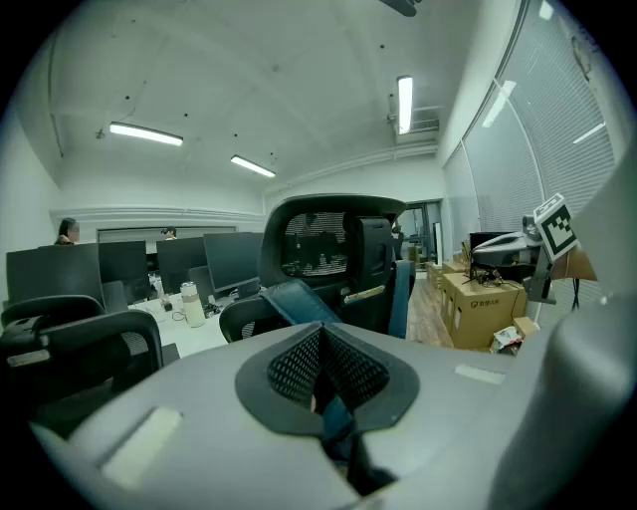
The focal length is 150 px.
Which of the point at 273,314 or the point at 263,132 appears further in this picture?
the point at 263,132

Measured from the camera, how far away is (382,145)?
105.74 inches

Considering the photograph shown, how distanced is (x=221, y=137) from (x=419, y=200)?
13.321 ft

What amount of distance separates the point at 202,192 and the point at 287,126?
2245 millimetres

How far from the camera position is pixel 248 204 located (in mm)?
3773

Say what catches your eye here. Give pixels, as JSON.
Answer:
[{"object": "chair", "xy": [332, 259]}]

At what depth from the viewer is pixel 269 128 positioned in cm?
224.3

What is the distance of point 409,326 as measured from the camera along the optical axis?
4.847 feet

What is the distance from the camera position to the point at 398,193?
2.79 meters

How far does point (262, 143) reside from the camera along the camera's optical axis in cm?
260.9

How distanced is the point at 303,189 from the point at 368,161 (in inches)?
68.65

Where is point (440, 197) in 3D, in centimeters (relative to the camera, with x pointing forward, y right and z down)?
(243.5, 241.3, -110.5)

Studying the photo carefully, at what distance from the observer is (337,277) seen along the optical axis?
25.6cm

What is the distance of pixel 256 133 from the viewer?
2.30 m

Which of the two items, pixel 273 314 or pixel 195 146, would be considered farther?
pixel 195 146

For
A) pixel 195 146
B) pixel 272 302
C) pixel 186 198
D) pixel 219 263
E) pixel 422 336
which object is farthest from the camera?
pixel 186 198

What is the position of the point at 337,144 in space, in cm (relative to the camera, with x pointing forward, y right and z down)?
(289.3, 40.1, -238.8)

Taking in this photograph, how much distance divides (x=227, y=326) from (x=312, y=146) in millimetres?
3666
